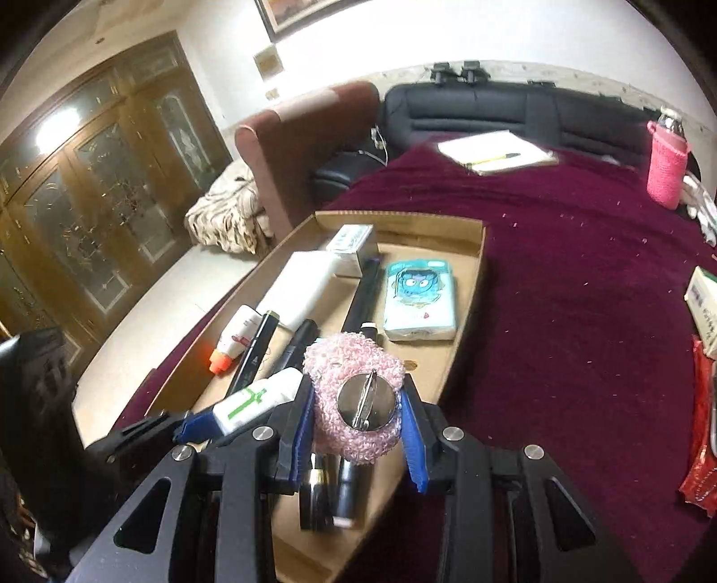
(1) Given 9 inches, is the pink knitted brooch @ (354, 358) nearer the camera than that?
Solution: yes
(2) how far away is the surface at (365, 471) from the camera in this shot
Measure in inches.
Solution: ~5.8 inches
(3) ok so the surface at (345, 465) and the surface at (347, 244), which one is further away from the camera in this shot
Solution: the surface at (347, 244)
